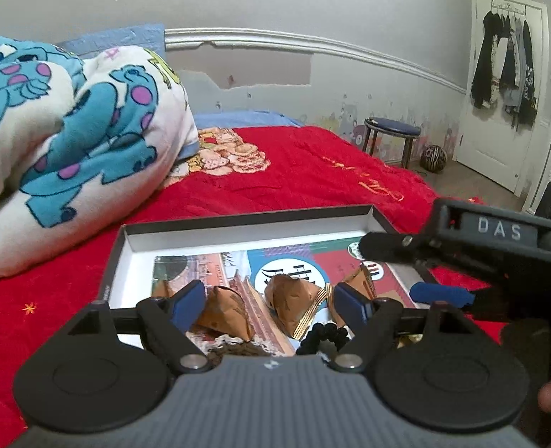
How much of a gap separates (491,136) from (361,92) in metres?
1.756

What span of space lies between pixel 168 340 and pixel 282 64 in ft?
4.266

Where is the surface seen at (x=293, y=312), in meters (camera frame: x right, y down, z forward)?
(0.015, 0.075, 0.215)

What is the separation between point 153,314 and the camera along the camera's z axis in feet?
0.273

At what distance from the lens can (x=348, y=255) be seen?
304mm

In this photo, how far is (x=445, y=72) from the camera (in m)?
1.704

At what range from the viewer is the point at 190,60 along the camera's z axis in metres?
0.903

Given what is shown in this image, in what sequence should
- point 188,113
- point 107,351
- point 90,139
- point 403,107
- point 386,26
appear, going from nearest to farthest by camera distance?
point 107,351 → point 90,139 → point 188,113 → point 386,26 → point 403,107

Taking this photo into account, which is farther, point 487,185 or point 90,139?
point 487,185

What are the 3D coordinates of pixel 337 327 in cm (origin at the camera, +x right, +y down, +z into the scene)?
(5.2, 8.7, 20.8)

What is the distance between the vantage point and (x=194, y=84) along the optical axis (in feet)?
3.186

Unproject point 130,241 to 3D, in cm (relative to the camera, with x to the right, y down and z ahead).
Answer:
(-17.0, 2.1, 27.9)

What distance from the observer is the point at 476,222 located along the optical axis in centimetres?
9.8

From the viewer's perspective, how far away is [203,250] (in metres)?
0.294

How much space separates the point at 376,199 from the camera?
1.359ft

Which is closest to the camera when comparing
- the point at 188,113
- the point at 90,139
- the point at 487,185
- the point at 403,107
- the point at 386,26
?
the point at 90,139

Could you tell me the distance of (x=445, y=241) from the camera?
0.343 feet

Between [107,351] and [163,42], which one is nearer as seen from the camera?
[107,351]

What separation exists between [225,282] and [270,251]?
0.066 m

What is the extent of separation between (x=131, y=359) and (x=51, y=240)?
31.5 centimetres

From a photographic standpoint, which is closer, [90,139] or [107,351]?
[107,351]

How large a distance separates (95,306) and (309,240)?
266mm

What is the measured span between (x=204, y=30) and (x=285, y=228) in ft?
3.330
